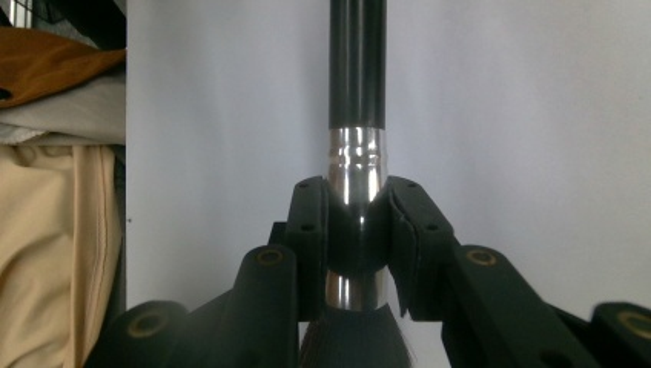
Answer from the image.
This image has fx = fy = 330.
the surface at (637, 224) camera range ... 15 centimeters
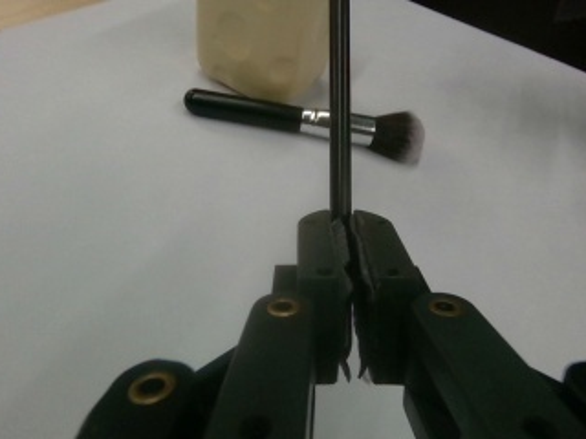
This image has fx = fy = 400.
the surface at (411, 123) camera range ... 27 centimeters
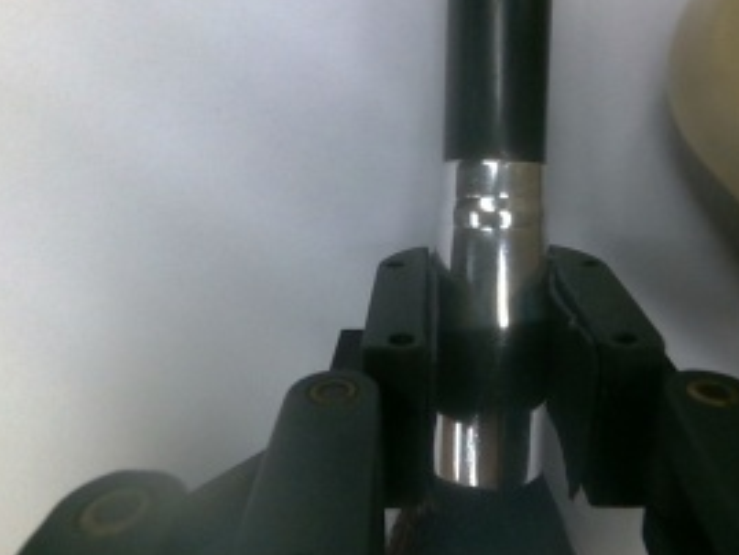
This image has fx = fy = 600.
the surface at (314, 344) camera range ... 12 centimeters
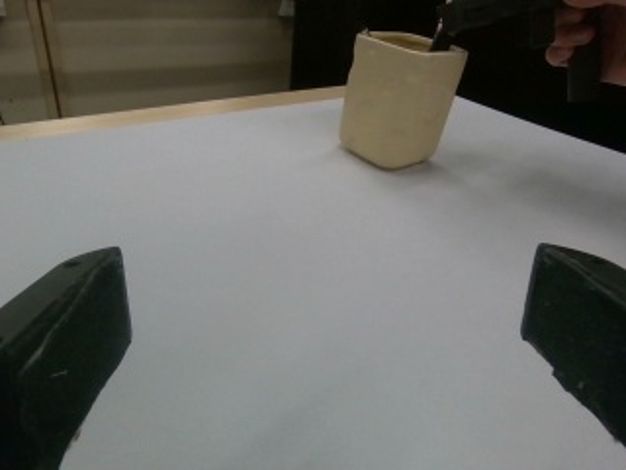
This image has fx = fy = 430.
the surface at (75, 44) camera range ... 128 centimeters
